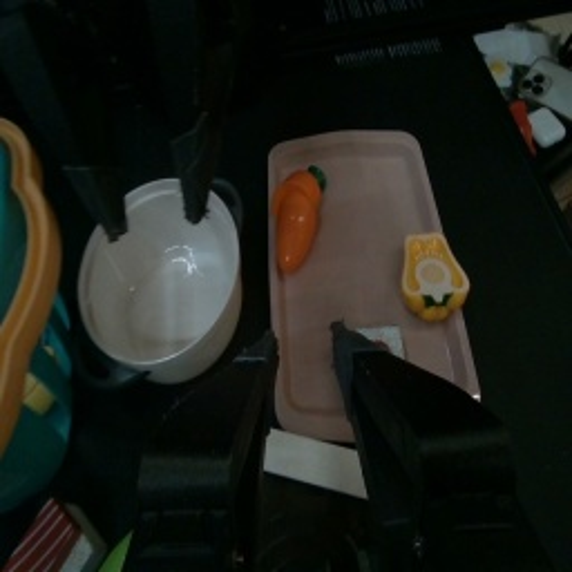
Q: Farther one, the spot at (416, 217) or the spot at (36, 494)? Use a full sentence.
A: Of the pair the spot at (416, 217) and the spot at (36, 494), the one farther out is the spot at (416, 217).
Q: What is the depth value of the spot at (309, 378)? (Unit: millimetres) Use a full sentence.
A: The camera depth at the spot at (309, 378) is 261 mm.
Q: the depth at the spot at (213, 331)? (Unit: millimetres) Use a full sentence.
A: Along the camera's viewing axis, the spot at (213, 331) is 233 mm out.
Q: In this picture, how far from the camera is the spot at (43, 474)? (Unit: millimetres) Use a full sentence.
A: The image puts the spot at (43, 474) at a depth of 230 mm.
